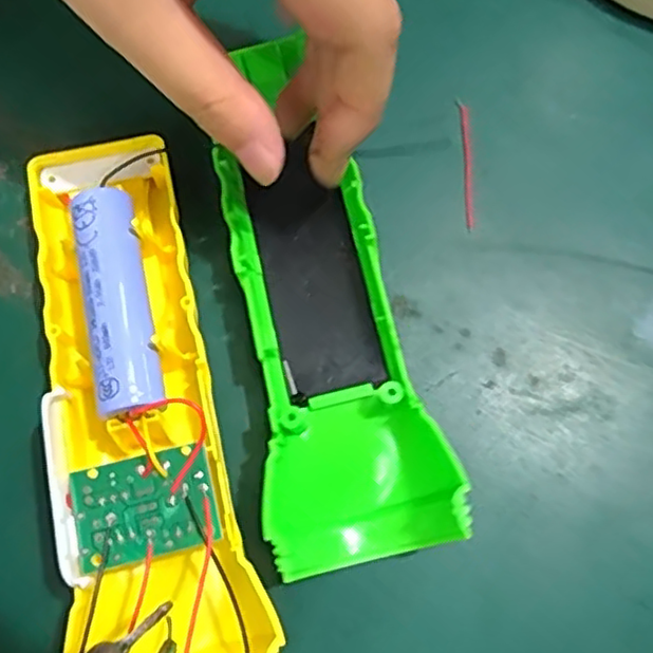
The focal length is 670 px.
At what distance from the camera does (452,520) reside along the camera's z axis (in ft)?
0.563

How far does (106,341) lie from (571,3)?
0.208 metres

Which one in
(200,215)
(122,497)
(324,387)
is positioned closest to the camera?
(122,497)

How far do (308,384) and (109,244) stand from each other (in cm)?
6.9

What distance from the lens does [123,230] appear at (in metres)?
0.191

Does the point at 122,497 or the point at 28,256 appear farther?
the point at 28,256

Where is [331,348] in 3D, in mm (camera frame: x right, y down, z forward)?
(1, 7, 202)

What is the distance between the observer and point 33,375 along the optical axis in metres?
0.206

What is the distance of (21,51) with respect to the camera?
23.7cm

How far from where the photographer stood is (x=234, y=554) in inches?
6.73

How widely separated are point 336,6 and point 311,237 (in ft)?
0.256

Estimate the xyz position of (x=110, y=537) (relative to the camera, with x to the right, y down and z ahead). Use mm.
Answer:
(-54, 53, 169)

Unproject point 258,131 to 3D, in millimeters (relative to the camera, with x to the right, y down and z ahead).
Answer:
(-17, -49, 171)

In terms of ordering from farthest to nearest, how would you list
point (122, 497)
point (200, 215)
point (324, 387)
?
point (200, 215), point (324, 387), point (122, 497)

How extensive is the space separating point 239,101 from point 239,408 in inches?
3.53

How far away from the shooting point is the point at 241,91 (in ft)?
0.551

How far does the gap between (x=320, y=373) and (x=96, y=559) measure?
7.8 centimetres

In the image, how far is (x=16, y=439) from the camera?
0.202 metres

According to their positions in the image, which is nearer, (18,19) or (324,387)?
(324,387)

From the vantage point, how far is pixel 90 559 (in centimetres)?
16.7

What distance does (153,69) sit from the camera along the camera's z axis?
163mm

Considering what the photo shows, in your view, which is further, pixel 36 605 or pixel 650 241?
pixel 650 241
